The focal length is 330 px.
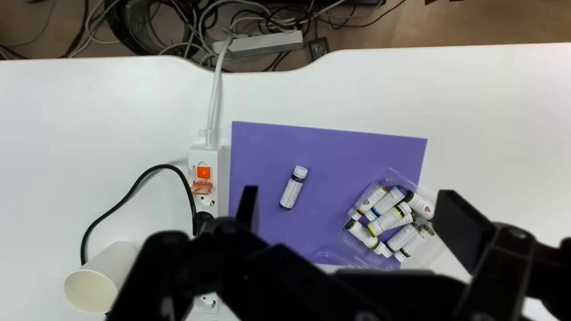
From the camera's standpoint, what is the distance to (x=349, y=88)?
520 mm

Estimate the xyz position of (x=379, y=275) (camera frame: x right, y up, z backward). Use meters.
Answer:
(0.027, -0.033, -0.095)

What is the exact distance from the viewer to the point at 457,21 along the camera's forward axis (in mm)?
1157

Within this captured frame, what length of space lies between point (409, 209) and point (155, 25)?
3.676ft

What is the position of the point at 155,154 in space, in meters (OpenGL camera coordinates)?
(-0.225, 0.013, -0.559)

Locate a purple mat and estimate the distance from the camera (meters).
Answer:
(267,142), 0.549 meters

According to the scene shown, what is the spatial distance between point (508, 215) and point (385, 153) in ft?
0.824

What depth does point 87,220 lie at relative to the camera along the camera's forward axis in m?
0.601

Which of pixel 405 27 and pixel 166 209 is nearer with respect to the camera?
pixel 166 209

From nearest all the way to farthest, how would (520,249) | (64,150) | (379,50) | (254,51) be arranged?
(520,249), (379,50), (64,150), (254,51)

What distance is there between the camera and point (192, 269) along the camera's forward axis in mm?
110

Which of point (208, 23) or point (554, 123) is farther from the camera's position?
point (208, 23)

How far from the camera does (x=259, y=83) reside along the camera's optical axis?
0.521 metres

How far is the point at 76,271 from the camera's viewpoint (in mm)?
507

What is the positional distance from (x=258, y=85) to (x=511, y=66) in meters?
0.392

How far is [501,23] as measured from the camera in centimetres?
115.4

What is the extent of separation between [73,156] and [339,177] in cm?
46.0

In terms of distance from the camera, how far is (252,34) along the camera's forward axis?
3.824 feet

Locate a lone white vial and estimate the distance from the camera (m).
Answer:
(292, 188), 0.548 m
